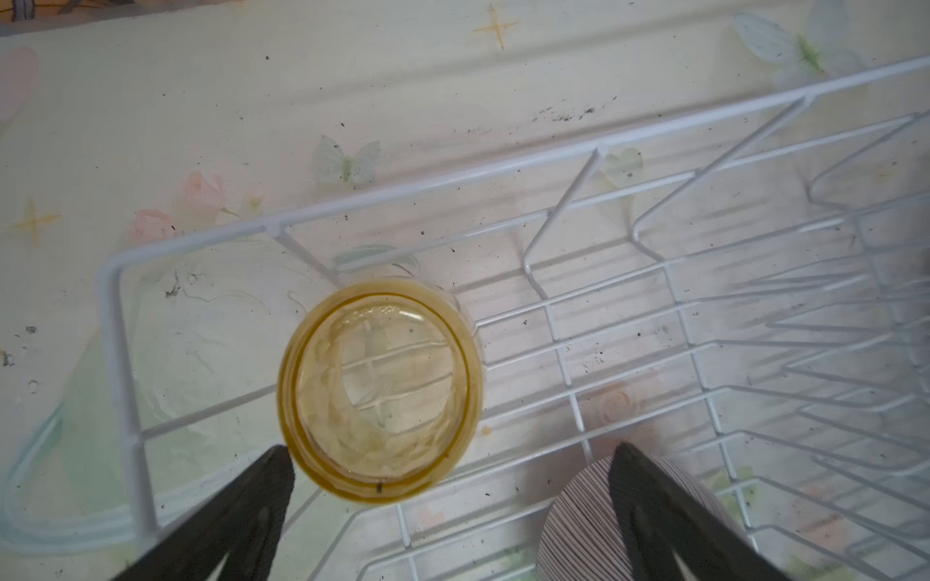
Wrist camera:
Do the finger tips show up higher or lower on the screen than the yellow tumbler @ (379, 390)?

lower

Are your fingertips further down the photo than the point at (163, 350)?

yes

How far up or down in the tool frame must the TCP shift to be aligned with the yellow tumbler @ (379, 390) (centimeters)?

down 6.3

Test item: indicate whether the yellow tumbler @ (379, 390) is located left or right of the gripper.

left

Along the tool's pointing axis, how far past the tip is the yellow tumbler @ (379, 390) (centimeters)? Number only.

9.4

